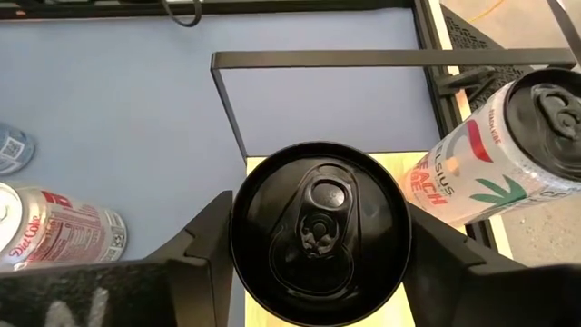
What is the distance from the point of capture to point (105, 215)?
10.54 inches

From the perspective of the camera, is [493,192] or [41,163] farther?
[41,163]

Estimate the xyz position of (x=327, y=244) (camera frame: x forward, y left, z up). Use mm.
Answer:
(84, -9, -23)

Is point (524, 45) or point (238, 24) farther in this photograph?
point (524, 45)

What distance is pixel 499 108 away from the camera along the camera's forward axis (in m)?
0.129

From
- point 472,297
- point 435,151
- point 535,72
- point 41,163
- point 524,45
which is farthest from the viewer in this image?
point 524,45

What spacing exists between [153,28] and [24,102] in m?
0.182

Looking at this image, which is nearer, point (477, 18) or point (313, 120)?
point (313, 120)

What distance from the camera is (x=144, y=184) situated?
1.049ft

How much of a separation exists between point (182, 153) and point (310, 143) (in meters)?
0.277

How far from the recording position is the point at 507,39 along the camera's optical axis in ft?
4.829

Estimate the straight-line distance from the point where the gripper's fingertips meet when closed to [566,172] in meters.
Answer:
0.103

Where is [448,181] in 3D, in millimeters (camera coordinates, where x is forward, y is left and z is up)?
(166, -88, -9)

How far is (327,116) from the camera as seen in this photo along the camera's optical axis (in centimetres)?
35.5

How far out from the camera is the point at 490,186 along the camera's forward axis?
5.59 inches

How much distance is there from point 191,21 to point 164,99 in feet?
0.425

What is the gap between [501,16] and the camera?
1.531 meters

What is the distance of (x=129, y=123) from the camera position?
34.8 centimetres

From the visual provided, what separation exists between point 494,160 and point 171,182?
0.296 meters

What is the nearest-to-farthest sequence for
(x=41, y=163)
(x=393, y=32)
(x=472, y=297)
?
(x=472, y=297)
(x=41, y=163)
(x=393, y=32)

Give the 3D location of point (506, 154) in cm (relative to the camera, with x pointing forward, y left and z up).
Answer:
(12.7, -9.2, 0.4)

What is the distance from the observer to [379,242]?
8.8 centimetres

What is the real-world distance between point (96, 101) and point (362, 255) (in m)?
0.394

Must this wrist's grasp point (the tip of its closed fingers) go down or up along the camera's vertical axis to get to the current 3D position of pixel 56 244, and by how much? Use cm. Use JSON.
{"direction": "down", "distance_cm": 3.8}

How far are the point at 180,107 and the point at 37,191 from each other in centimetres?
18.2

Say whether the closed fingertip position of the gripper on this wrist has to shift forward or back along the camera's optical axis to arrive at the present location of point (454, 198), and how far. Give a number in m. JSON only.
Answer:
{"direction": "forward", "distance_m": 0.061}

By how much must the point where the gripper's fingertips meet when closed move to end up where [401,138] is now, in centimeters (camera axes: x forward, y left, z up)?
(23.5, -11.5, 5.0)
